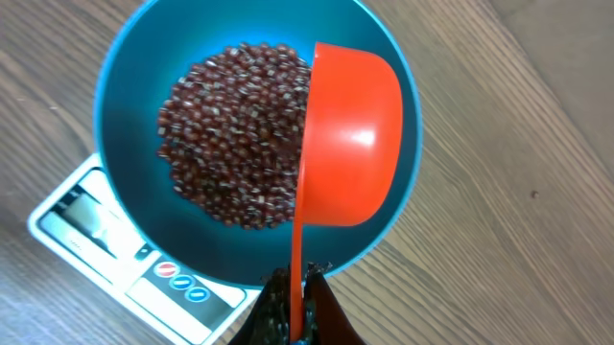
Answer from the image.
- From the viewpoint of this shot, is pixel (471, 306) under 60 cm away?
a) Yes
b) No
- a)
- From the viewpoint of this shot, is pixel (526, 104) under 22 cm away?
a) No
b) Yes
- a)
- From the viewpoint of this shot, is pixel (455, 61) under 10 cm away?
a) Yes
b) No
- b)
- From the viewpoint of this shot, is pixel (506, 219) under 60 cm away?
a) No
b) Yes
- b)
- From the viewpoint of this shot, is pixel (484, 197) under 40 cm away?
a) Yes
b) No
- a)
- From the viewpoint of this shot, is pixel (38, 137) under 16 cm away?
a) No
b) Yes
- a)
